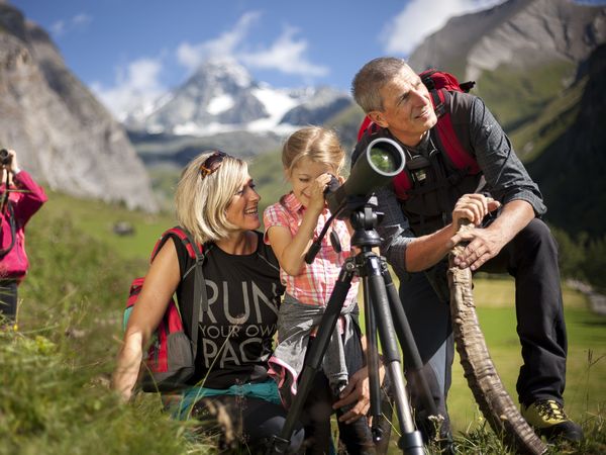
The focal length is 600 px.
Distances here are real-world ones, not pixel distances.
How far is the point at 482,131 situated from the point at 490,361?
157 cm

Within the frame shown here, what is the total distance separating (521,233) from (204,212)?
6.70ft

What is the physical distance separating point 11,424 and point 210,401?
128cm

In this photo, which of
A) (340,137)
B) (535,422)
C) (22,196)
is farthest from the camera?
(22,196)

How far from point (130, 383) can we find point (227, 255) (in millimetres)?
1172

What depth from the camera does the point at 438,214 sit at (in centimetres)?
427

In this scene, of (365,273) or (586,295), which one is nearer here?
(365,273)

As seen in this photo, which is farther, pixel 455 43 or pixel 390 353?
pixel 455 43

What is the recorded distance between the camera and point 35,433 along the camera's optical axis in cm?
223

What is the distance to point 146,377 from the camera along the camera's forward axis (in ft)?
12.3

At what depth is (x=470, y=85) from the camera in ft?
14.9

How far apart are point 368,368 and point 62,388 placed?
5.22 ft

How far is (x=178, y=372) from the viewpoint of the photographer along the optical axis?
365 centimetres

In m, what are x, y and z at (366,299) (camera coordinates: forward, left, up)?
(3.15, -0.33, -0.38)

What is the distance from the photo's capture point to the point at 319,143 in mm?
3924

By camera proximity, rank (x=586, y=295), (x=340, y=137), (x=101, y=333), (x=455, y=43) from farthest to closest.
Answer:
(x=586, y=295) > (x=455, y=43) > (x=340, y=137) > (x=101, y=333)

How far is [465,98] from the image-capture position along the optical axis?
4070 mm

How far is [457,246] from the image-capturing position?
3.52 metres

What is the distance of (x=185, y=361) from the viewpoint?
144 inches

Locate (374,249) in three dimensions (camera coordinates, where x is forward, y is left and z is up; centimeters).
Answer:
(357, -43, -13)

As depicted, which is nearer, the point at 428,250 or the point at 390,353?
the point at 390,353

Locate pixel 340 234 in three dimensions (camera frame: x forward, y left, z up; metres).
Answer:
(4.00, -0.25, -0.04)

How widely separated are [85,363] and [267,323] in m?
1.30
